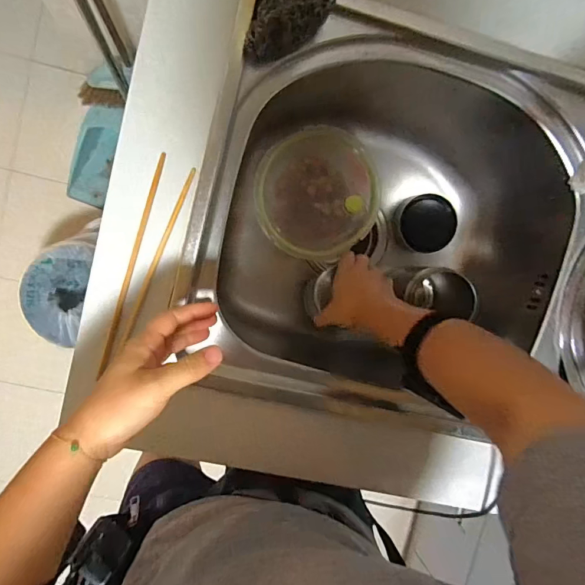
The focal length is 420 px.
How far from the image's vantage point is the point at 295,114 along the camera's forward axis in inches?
23.97

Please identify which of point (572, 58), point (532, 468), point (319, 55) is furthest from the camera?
point (572, 58)

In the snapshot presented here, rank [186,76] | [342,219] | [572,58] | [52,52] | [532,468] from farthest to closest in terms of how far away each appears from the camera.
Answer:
[52,52]
[342,219]
[572,58]
[186,76]
[532,468]

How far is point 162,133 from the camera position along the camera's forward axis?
1.300 ft

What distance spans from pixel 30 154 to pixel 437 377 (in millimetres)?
1167

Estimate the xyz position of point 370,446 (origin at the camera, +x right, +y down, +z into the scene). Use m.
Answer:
(0.088, 0.185, 0.521)

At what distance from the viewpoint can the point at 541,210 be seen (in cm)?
57.5

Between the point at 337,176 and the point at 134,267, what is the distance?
34.9cm

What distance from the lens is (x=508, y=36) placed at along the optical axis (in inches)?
19.48

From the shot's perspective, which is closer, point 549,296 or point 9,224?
point 549,296

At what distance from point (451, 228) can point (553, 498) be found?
0.494 m

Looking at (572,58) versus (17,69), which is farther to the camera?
(17,69)

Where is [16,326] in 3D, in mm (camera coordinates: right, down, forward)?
(-804, 97, 1105)

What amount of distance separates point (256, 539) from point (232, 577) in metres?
0.062

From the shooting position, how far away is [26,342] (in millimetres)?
1111

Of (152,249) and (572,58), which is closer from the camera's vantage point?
(152,249)

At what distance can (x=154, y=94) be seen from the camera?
1.267 feet

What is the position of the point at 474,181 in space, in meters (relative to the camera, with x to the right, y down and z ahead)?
(0.260, -0.166, 0.653)

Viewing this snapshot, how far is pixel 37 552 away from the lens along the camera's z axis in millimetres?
241

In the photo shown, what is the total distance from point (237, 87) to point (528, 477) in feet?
1.278

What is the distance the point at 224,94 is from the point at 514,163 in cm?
40.8

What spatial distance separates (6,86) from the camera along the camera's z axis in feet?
3.368

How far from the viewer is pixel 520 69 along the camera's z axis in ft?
1.553
